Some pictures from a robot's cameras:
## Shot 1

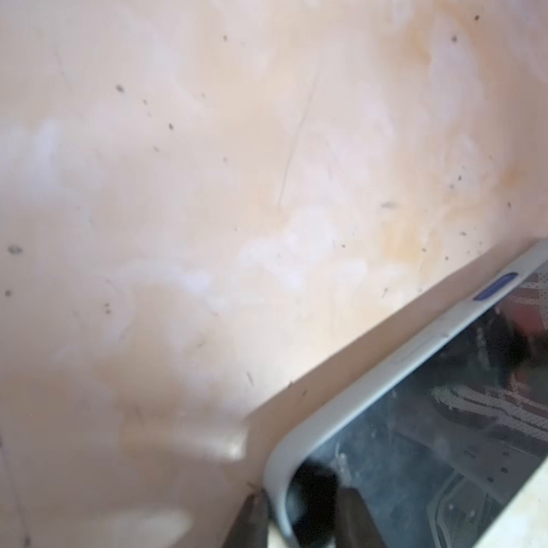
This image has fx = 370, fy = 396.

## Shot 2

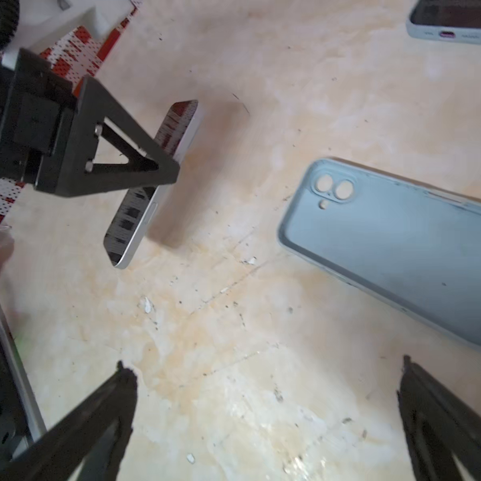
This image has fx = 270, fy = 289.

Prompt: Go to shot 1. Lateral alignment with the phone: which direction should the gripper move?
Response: right

